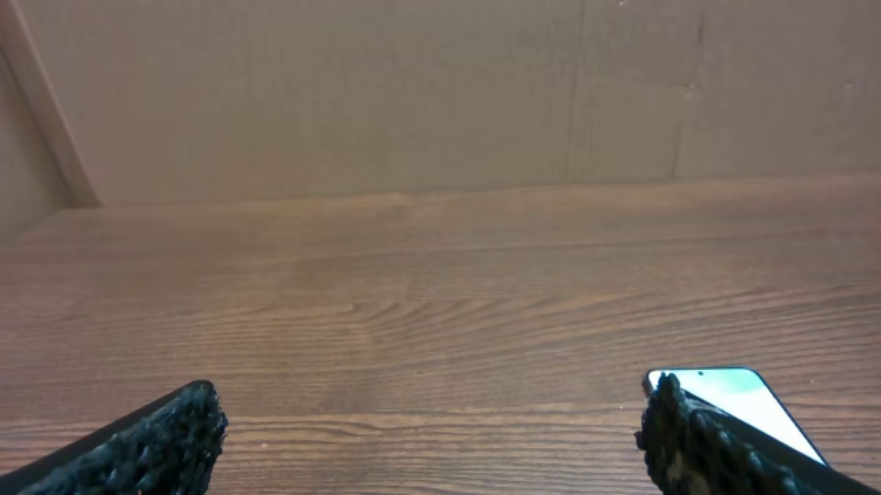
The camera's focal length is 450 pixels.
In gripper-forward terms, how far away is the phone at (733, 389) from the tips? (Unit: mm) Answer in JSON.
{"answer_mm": 149}
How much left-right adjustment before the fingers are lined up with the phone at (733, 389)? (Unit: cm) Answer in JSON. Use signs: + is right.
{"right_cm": 19.0}
